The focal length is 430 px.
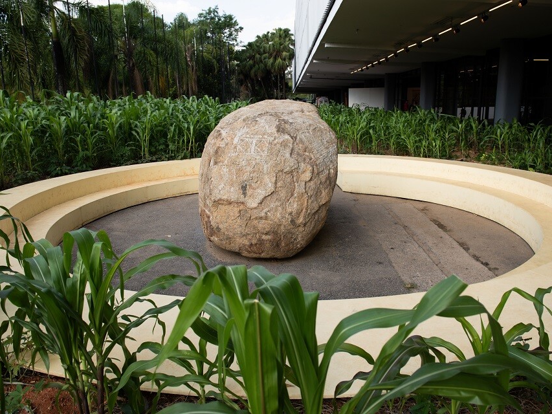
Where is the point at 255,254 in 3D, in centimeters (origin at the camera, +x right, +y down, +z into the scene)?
(-19, 44, 404)

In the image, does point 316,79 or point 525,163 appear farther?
point 316,79

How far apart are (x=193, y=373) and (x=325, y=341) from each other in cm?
70

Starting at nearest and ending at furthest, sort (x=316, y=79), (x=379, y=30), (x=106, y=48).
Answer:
(x=379, y=30), (x=106, y=48), (x=316, y=79)

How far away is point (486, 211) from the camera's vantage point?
5.30m

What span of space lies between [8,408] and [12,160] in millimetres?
4804

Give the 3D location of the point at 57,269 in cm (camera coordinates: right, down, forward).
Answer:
(-70, 20, 140)

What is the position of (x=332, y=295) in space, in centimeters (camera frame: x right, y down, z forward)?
(45, 70, 341)

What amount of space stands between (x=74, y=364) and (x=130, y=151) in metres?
5.71

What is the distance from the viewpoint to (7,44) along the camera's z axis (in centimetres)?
997

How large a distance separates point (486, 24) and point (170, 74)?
2186cm

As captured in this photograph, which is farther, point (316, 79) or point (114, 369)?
point (316, 79)

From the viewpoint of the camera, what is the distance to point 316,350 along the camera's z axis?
1.08 m

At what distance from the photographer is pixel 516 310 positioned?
6.95ft

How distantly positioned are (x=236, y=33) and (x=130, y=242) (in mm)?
55243

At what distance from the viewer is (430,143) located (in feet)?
24.2

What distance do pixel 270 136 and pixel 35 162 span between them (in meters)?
3.66

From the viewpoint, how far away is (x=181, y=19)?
36.5 metres

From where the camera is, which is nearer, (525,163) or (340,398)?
(340,398)

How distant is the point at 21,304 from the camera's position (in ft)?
4.43

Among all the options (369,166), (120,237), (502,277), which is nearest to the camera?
(502,277)

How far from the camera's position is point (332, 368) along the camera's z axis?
176 centimetres

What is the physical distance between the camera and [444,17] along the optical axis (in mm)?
7709
